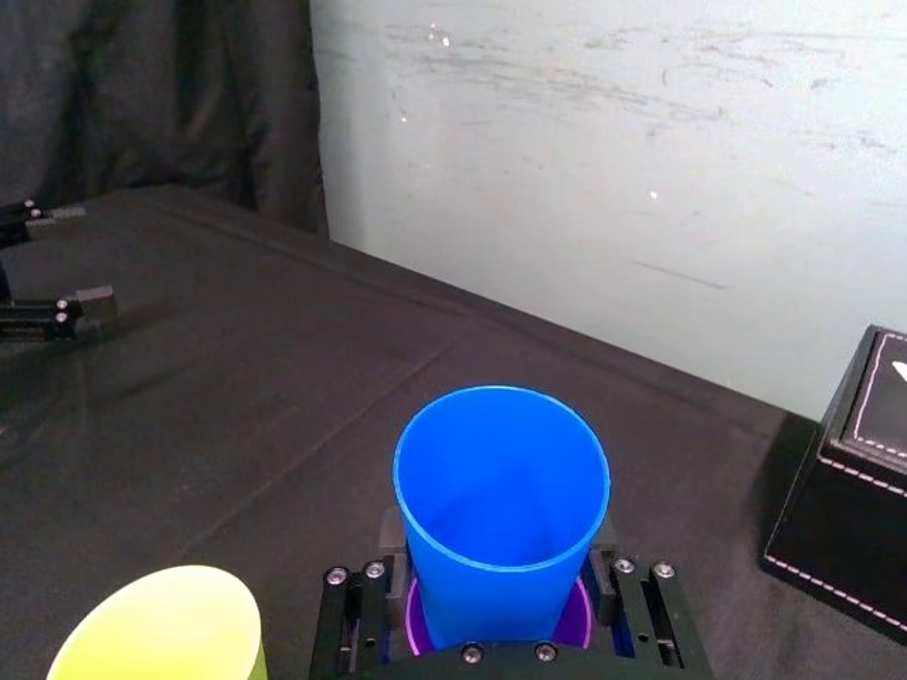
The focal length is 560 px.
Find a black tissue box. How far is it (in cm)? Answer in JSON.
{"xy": [836, 544], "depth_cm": 26.3}
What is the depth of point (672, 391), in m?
0.421
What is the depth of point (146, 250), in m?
0.620
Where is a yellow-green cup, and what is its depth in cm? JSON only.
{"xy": [184, 622], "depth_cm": 21.1}
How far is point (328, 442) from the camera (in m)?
0.376
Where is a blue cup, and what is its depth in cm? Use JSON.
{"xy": [502, 480], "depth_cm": 17.9}
